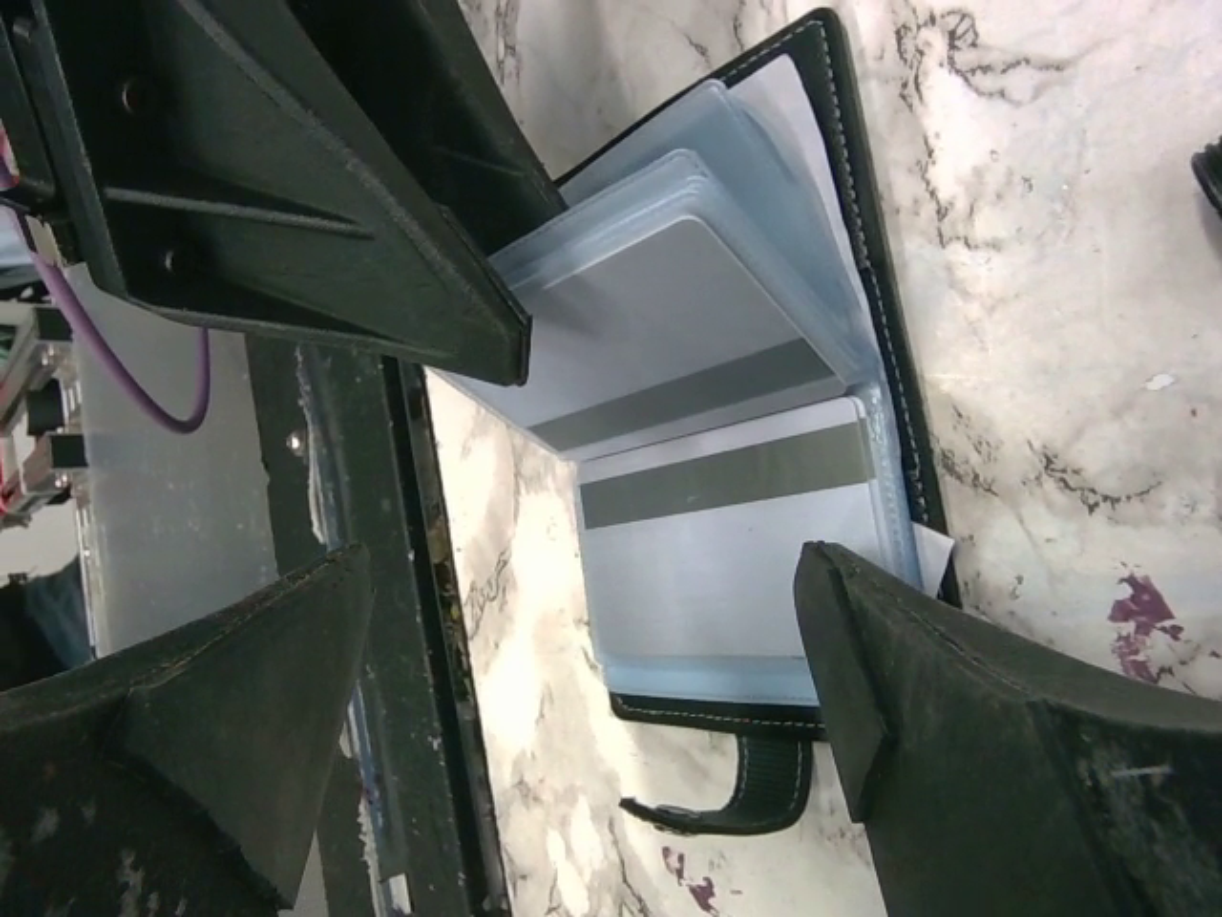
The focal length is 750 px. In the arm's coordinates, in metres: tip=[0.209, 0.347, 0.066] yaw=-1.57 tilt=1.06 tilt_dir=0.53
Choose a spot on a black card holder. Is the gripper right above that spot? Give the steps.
Black card holder: at (774, 734)
Where the gripper would land: (709, 540)
Offset right in the image ≈ 0.013 m
Offset up in the image ≈ -0.046 m
Image right, in the arm's axes = (cos(yaw), sin(yaw)) = (cos(-1.57), sin(-1.57)) = (0.001, -1.000)
Image up, in the arm's axes = (-sin(yaw), cos(yaw)) = (1.000, 0.001)
Move = offset right * image right + offset up * image up = 0.013 * (0.001, -1.000) + (-0.046) * (1.000, 0.001) = (-0.046, -0.013) m
Target = tip + move = (0.209, 0.347) + (-0.046, -0.013) = (0.163, 0.334) m
Distance to move = sqrt((-0.046)^2 + (-0.013)^2) = 0.048 m
Lined up (within 0.02 m)? 0.048 >= 0.02, so no
